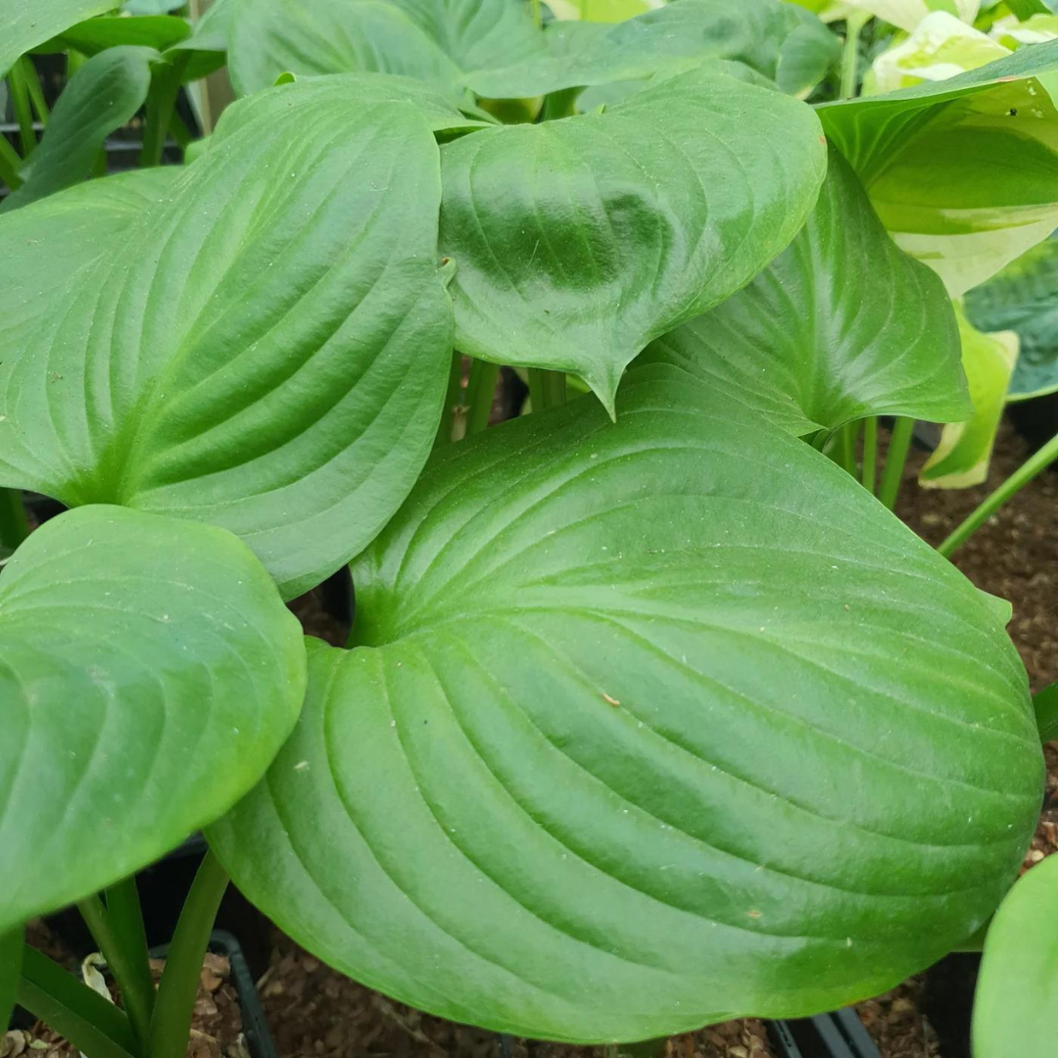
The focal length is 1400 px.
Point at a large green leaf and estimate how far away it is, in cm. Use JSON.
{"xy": [647, 736], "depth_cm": 33.8}
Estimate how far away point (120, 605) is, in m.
0.34
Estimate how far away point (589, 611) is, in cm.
36.0
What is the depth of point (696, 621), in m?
0.35
